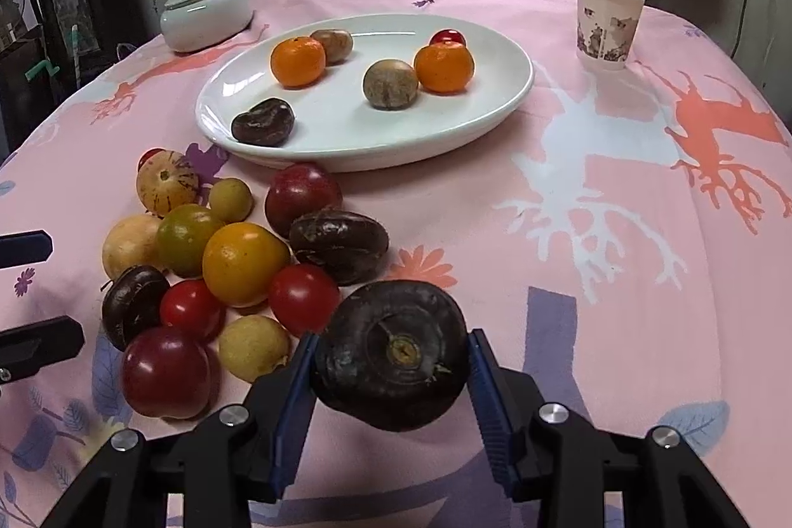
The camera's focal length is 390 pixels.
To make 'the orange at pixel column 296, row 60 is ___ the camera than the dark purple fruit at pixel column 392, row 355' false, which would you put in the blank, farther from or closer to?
Closer to.
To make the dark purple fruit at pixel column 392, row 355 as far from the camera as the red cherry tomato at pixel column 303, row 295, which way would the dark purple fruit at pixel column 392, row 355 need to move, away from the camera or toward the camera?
Away from the camera.
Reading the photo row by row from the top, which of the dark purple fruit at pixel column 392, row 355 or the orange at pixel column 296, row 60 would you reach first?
The orange.
